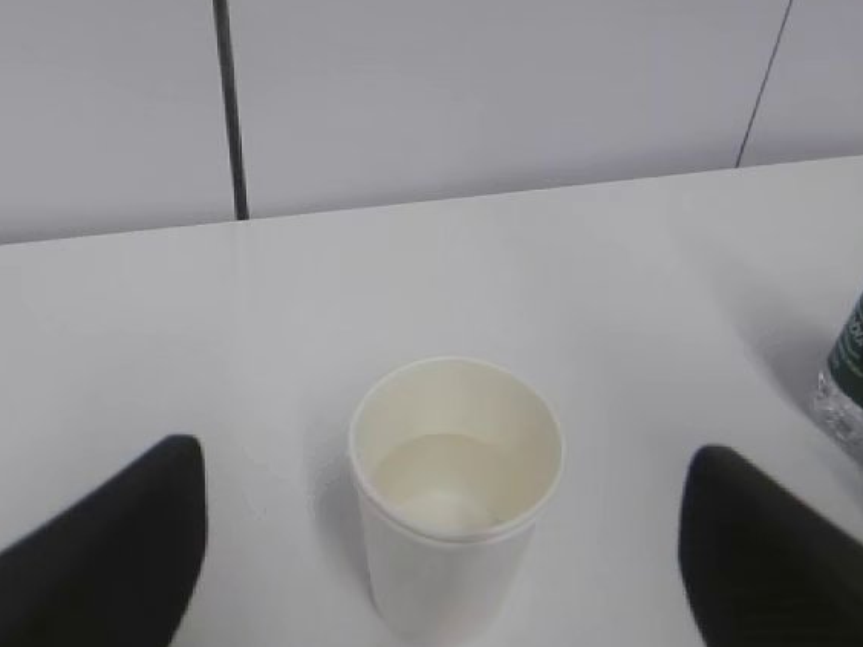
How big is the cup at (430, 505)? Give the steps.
Physical size ≈ 9.7 cm
Edge pixels: (381, 615), (493, 366)
Size in pixels = sqrt((493 - 381)^2 + (615 - 366)^2) = 273 px
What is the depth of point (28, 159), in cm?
42.3
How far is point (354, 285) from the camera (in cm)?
42.5
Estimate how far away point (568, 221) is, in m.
0.489
